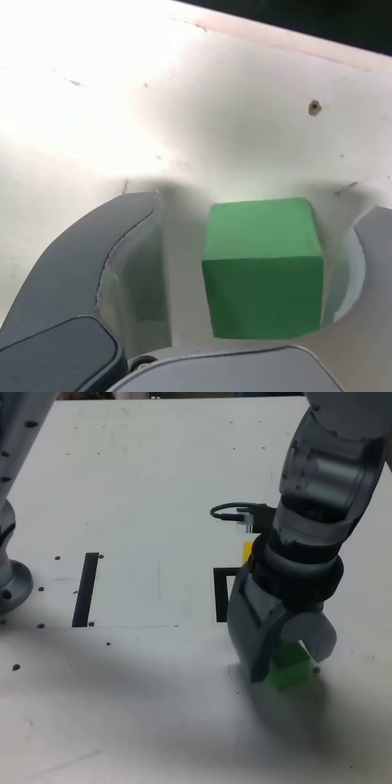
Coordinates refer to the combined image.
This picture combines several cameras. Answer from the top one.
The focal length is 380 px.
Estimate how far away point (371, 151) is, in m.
0.139
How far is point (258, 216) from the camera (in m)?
0.148
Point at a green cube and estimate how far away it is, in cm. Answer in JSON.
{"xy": [263, 264], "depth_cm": 12.8}
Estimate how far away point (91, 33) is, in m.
0.134
